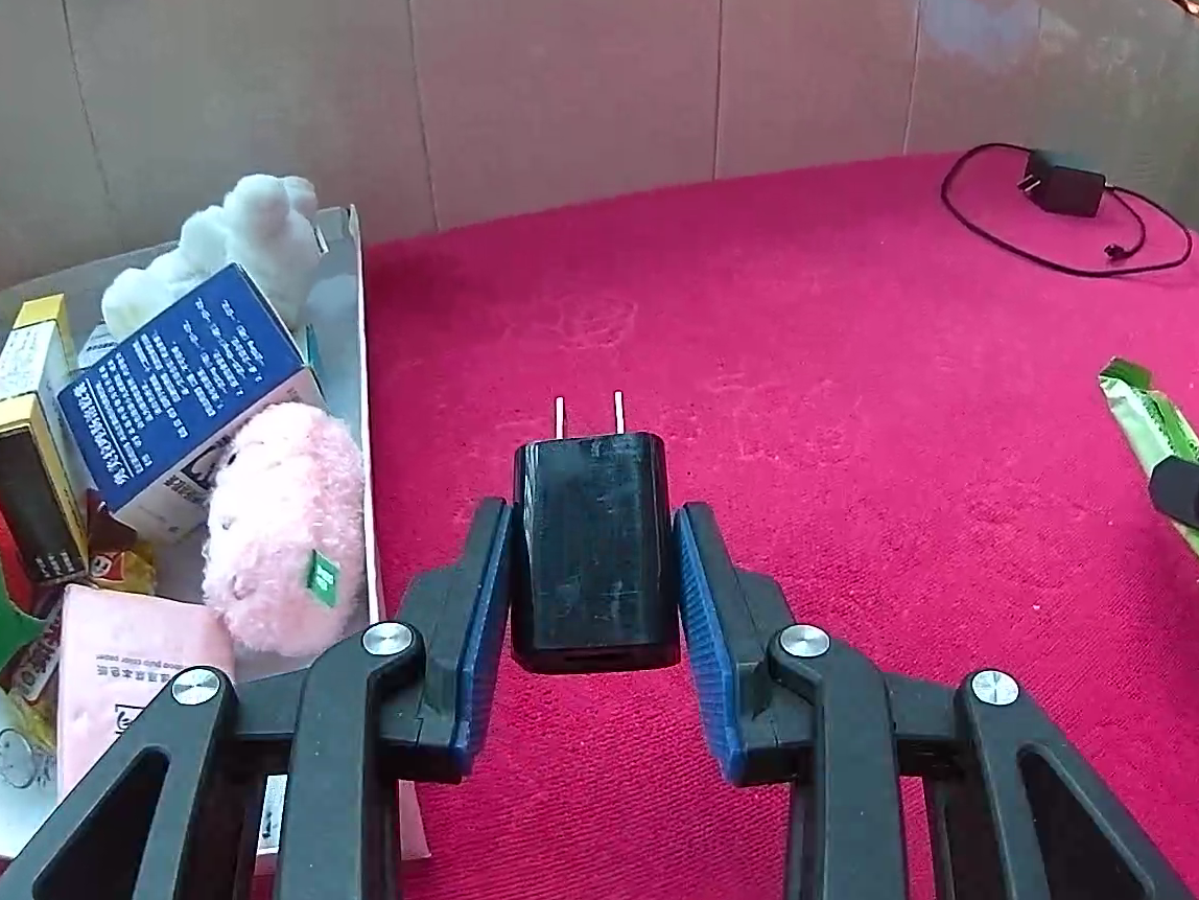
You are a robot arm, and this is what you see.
Please report the distance between the lens and the white plush seen at x=259, y=225.
1) 21.9 cm 2) 35.6 cm
-> 1)
Is the black two-prong plug adapter seen at x=595, y=570 nearer the camera than the magenta-pink cloth, or is it the reverse?
1) the magenta-pink cloth 2) the black two-prong plug adapter
-> 2)
Depth estimate for the blue box, please.
1) 16.2 cm 2) 34.7 cm
-> 1)
Hey, how wide's the black two-prong plug adapter seen at x=595, y=570?
1) 2.9 cm 2) 4.5 cm 3) 1.8 cm
-> 1)
